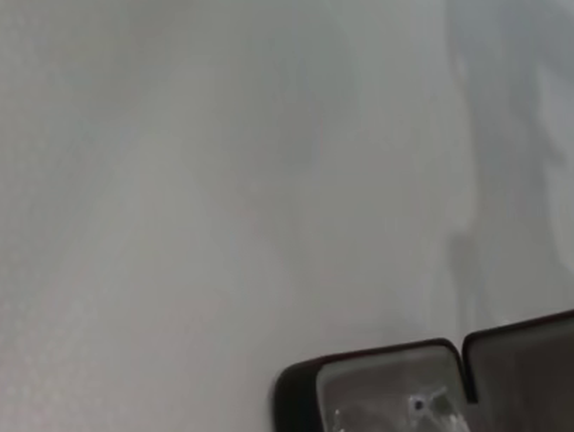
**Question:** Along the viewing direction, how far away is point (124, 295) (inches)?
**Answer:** 7.9 inches

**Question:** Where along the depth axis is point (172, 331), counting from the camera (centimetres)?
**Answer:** 20.8 centimetres

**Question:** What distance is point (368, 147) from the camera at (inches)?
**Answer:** 11.3 inches

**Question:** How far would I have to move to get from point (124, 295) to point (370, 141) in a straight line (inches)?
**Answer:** 4.6 inches

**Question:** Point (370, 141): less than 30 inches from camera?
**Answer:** Yes

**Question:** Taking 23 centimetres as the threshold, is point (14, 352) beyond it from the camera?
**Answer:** No

